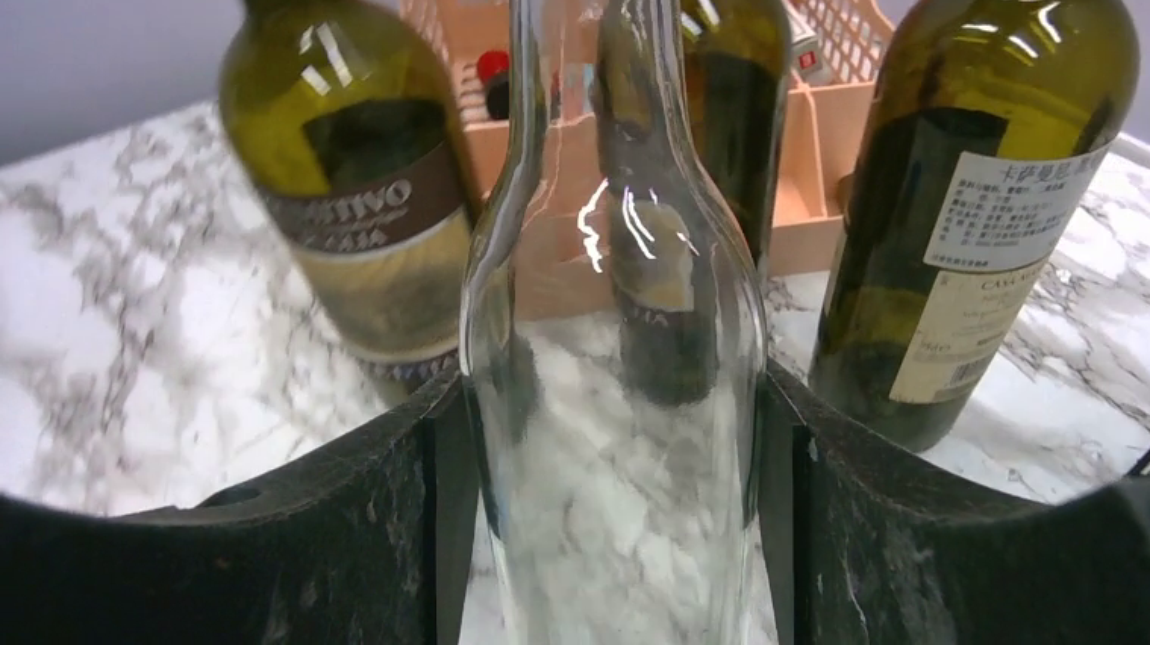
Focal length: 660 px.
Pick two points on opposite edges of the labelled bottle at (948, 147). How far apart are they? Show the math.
Actual span ≈ 7.1 cm
Edge pixels: (872, 106), (1070, 214)
Apparent span = √((1070 - 872)² + (214 - 106)²) = 226 px
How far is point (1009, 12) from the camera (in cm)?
18.0
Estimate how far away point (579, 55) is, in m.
0.097
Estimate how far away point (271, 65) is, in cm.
18.6
